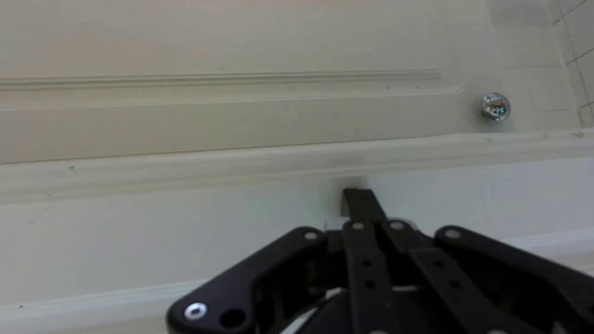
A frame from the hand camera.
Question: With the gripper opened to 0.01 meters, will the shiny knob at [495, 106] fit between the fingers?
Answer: no

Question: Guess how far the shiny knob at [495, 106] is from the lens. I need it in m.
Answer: 0.356

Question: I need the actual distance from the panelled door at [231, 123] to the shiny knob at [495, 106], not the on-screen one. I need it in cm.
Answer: 27.2

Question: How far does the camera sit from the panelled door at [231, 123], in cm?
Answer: 31.3

